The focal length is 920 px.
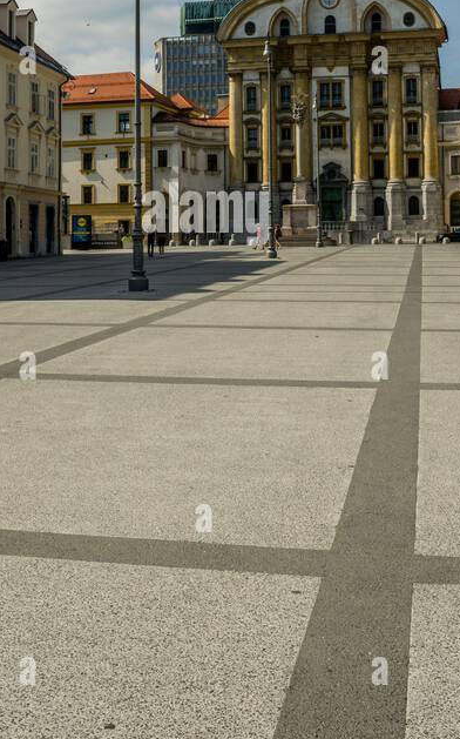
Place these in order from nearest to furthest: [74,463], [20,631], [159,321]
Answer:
[20,631]
[74,463]
[159,321]

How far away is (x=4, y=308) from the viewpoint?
17368 millimetres

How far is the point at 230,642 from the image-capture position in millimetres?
3645

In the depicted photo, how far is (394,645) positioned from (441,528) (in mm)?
1395

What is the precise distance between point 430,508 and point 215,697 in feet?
7.70

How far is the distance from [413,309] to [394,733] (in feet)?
47.4

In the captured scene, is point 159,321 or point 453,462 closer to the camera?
point 453,462

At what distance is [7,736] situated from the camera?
299 centimetres

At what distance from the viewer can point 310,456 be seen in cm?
640

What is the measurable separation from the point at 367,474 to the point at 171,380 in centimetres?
376

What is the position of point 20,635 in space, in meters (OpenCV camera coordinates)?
(-0.81, 1.01, 3.69)

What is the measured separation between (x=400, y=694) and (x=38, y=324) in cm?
1191

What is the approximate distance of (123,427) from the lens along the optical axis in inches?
285

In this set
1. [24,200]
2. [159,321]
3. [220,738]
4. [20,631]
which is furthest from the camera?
[24,200]

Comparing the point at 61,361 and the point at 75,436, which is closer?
the point at 75,436

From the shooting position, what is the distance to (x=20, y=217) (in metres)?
46.4

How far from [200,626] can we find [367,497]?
194 centimetres

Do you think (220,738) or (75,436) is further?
(75,436)

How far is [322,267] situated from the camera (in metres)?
33.3

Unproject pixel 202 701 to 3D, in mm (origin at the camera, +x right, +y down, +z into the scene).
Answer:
(-94, 1085, 3191)

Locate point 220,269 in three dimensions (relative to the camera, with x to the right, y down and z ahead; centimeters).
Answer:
(-36, -352, 3212)

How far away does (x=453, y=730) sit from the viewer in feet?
10.00

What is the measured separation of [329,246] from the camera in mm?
69677
